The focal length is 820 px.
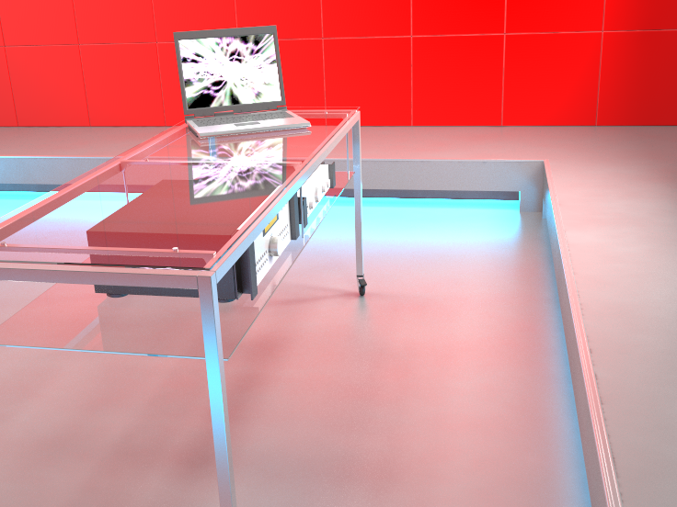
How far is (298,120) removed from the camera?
2487 millimetres

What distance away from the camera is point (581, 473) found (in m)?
1.95

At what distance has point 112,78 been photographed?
193 inches

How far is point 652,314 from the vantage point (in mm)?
2176

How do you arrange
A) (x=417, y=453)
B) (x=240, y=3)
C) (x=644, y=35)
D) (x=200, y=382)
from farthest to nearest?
(x=240, y=3), (x=644, y=35), (x=200, y=382), (x=417, y=453)

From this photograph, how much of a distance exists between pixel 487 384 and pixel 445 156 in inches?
70.6

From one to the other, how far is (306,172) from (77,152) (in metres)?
2.68

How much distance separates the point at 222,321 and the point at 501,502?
0.76 m

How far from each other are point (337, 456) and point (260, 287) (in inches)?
19.9

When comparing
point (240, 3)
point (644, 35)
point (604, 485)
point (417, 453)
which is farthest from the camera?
point (240, 3)

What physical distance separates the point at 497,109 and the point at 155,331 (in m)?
3.30

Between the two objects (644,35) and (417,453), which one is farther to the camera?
(644,35)

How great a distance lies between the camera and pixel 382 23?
4490 mm

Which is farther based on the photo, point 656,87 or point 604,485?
point 656,87

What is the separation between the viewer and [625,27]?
427cm

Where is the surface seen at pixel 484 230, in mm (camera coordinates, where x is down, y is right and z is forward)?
(-100, 648, 3647)

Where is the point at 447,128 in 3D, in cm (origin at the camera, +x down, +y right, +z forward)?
(-70, 61, 457)

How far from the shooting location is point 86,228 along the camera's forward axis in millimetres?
1604

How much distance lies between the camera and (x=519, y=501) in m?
1.86

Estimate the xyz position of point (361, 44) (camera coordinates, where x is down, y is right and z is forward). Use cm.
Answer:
(-117, 13, 455)

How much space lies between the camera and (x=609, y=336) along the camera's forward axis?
6.77 feet

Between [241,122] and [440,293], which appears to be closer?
[241,122]

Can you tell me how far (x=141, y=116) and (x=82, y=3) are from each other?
28.9 inches
